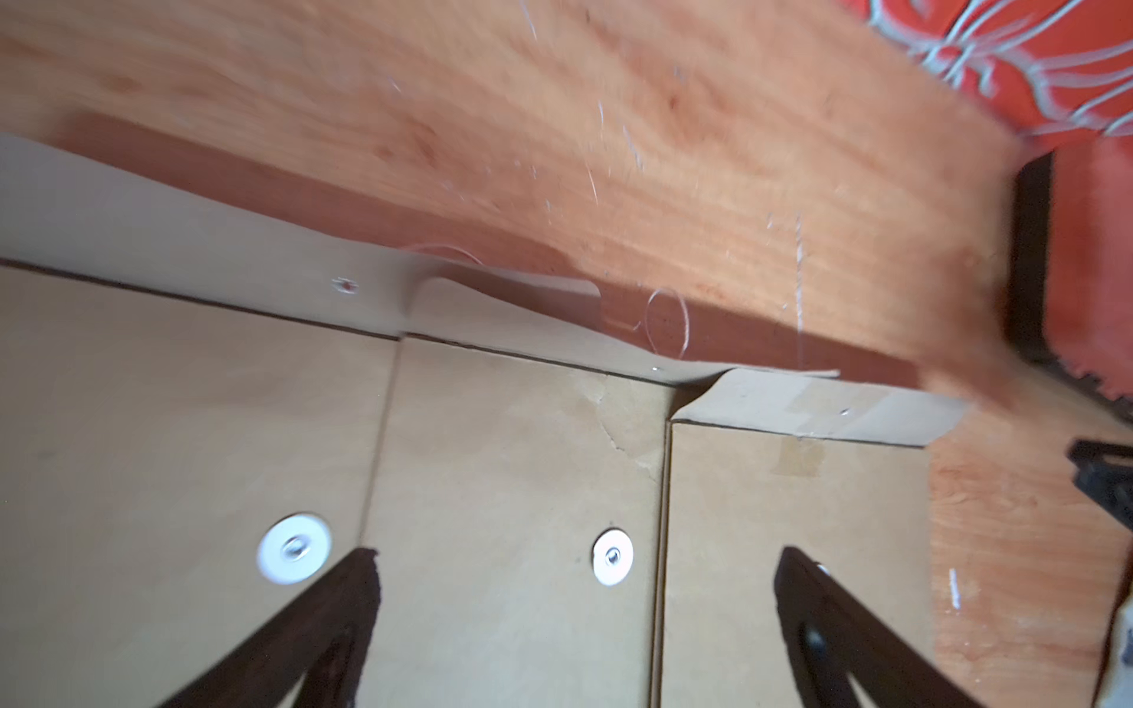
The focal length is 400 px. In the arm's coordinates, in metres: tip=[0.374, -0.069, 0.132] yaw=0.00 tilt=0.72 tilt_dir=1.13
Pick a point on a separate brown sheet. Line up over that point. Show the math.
Separate brown sheet: at (525, 448)
Spot straight below the gripper: (496, 491)
Error right in the image ≈ 0.014 m
Error up in the image ≈ 0.019 m
Image right, in the arm's axes = (cos(yaw), sin(yaw)) = (cos(0.00), sin(0.00)) = (1.000, 0.000)
Image up, in the arm's axes = (-sin(yaw), cos(yaw)) = (0.000, 1.000)
Move = error right * image right + error up * image up = 0.014 * (1.000, 0.000) + 0.019 * (0.000, 1.000) = (0.014, 0.019) m
New position = tip + move = (0.374, -0.069) + (0.014, 0.019) = (0.388, -0.050) m
Distance to move = sqrt(0.014^2 + 0.019^2) = 0.024 m
Already lined up (within 0.02 m)? 0.024 >= 0.02, so no
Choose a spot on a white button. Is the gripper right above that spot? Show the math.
White button: at (611, 547)
Spot straight below the gripper: (496, 491)
Error right in the image ≈ 0.062 m
Error up in the image ≈ -0.031 m
Image right, in the arm's axes = (cos(yaw), sin(yaw)) = (cos(0.00), sin(0.00)) = (1.000, 0.000)
Image up, in the arm's axes = (-sin(yaw), cos(yaw)) = (0.000, 1.000)
Move = error right * image right + error up * image up = 0.062 * (1.000, 0.000) + (-0.031) * (0.000, 1.000) = (0.062, -0.031) m
New position = tip + move = (0.374, -0.069) + (0.062, -0.031) = (0.436, -0.100) m
Distance to move = sqrt(0.062^2 + (-0.031)^2) = 0.069 m
Lined up (within 0.02 m)? 0.069 >= 0.02, so no
